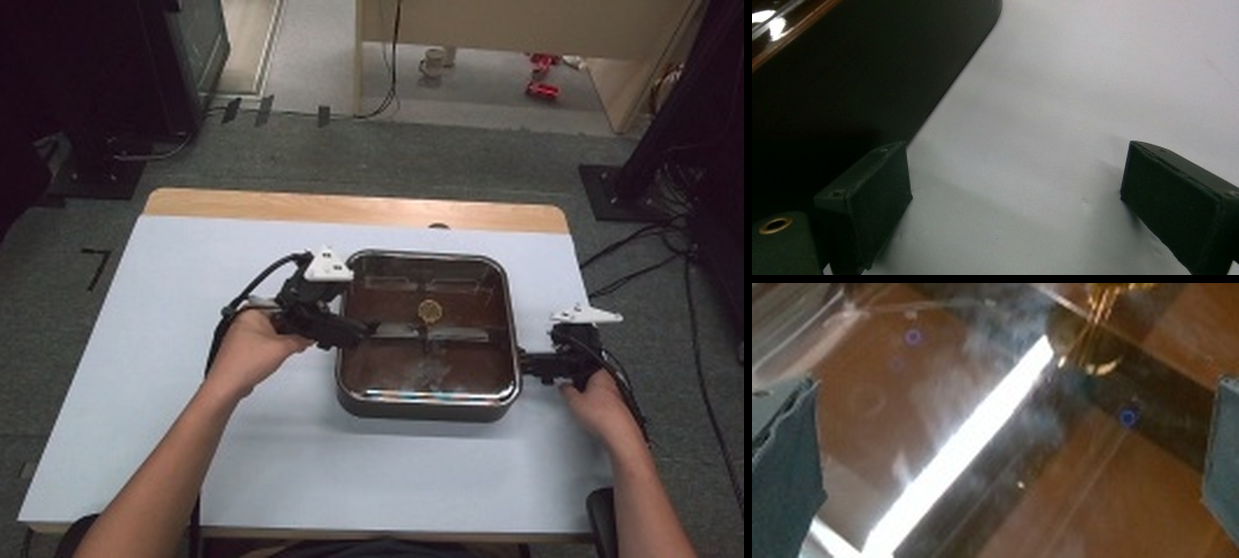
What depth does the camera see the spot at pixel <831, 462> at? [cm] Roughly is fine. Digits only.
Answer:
23
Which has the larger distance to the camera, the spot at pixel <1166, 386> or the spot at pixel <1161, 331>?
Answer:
spot at pixel <1161, 331>
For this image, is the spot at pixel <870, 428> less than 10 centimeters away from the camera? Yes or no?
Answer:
no
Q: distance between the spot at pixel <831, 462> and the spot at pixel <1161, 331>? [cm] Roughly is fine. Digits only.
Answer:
17
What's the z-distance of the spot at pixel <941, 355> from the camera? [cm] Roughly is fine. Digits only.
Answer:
26
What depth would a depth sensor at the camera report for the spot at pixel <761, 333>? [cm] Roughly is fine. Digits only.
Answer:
24
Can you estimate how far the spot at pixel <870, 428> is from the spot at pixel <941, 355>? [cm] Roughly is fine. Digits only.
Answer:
5
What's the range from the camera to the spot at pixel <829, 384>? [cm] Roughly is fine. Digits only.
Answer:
25
